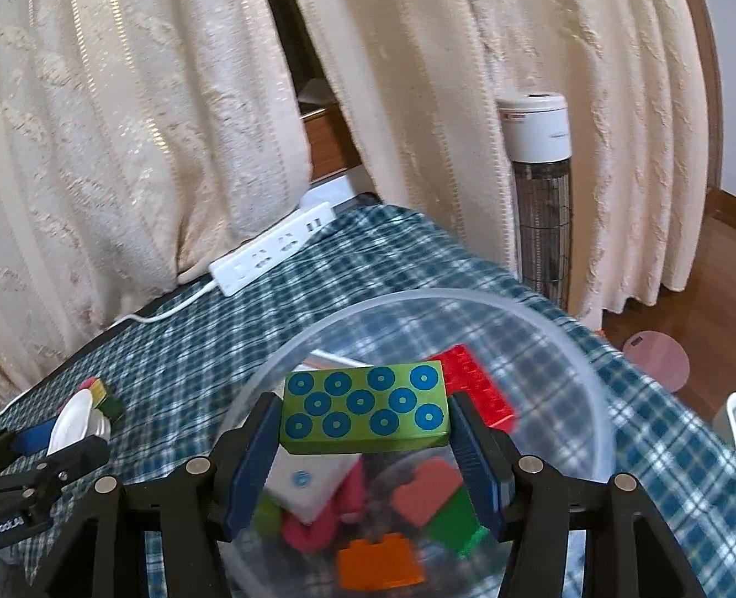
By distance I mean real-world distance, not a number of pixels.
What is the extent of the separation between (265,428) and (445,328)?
181 millimetres

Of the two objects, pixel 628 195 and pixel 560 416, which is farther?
pixel 628 195

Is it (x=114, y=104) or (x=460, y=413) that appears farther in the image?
(x=114, y=104)

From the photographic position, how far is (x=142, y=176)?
36.1 cm

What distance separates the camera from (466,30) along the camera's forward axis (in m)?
0.30

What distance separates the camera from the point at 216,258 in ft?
1.35

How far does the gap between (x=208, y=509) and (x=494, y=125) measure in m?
0.46

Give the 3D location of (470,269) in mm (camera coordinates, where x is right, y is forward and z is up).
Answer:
(92, 298, 27)

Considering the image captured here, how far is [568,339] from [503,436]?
11.3 centimetres

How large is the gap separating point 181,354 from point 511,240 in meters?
0.48

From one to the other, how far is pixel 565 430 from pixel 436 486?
0.08 metres

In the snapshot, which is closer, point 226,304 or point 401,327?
point 401,327

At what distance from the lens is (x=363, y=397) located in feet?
0.38

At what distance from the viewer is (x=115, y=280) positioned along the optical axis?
1.381 feet

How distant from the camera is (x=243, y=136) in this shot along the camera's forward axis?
325 mm

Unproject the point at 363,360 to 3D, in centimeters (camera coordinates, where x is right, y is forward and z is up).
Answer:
(-0.4, 25.2, -4.6)

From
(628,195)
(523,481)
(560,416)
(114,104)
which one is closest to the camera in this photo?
(523,481)

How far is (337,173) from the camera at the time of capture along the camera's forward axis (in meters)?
0.53

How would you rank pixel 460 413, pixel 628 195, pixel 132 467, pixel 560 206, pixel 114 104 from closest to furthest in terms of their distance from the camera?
pixel 460 413 → pixel 132 467 → pixel 114 104 → pixel 560 206 → pixel 628 195

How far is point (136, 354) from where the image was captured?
15.12 inches

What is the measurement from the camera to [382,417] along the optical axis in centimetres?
10.9

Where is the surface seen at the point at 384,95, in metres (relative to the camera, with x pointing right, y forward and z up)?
(0.025, 0.450, 0.310)

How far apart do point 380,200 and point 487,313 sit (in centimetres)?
33.3
